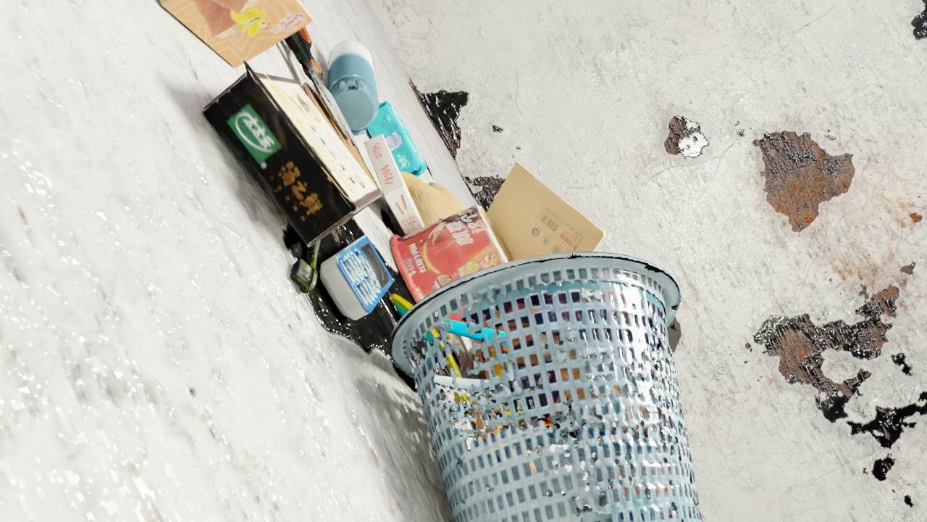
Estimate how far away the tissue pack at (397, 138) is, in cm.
102.1
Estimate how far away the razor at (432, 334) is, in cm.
62.3
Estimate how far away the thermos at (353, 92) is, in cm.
87.1
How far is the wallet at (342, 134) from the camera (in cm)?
72.6
